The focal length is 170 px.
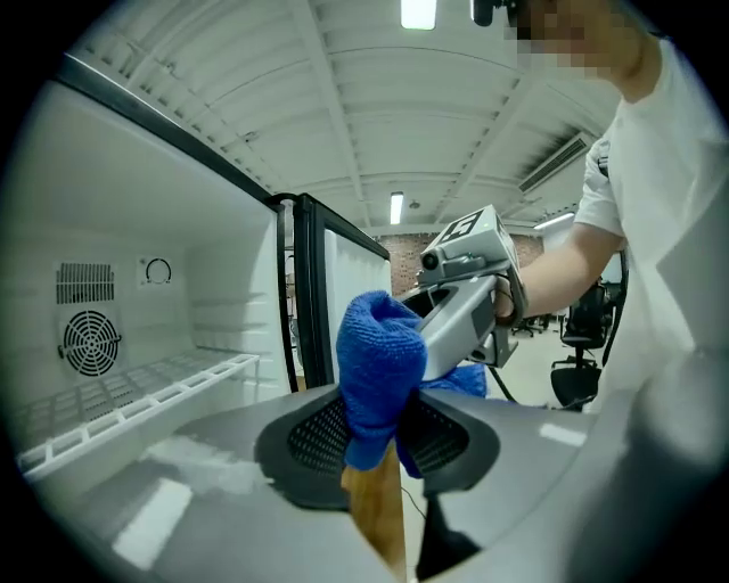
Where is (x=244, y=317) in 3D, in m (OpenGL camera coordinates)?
(-0.175, -0.030, -0.206)

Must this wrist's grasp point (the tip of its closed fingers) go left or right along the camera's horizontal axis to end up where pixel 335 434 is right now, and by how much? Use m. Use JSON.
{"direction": "left", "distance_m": 0.028}

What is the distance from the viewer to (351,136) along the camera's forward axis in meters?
1.56

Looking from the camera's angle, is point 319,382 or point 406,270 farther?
point 406,270

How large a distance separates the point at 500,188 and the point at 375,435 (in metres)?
3.65

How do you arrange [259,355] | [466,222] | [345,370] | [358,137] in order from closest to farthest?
[345,370] < [466,222] < [259,355] < [358,137]

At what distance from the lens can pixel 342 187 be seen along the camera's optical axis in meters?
2.64

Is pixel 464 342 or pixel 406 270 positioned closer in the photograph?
pixel 464 342

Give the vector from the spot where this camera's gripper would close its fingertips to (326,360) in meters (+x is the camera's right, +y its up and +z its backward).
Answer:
(-0.069, -0.036, -0.116)

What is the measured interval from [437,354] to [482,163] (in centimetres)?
292.4

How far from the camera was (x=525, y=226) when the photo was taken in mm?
2894

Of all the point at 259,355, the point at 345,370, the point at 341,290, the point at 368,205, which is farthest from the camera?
the point at 368,205

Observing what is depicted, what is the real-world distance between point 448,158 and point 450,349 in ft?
9.35

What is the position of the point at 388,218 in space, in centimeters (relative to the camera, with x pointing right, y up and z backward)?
(43.7, 184.5, -385.8)

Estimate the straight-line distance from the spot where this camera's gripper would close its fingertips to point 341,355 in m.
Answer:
0.04

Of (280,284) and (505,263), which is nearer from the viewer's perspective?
(505,263)

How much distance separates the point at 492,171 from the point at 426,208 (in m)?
1.65

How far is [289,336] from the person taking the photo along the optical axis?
0.725ft

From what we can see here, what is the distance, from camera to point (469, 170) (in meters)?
1.95

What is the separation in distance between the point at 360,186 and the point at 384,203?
32.55 inches

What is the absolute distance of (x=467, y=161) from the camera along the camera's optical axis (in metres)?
1.88

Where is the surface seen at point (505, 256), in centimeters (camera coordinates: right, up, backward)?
(11.6, 3.4, -12.5)

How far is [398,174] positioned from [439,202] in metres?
1.25

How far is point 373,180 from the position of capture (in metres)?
2.48

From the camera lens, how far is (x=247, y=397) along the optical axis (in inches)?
8.41

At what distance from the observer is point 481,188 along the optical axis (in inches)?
92.73

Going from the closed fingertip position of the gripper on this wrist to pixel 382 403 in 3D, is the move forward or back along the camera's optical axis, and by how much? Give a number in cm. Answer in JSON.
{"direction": "back", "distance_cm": 3.8}
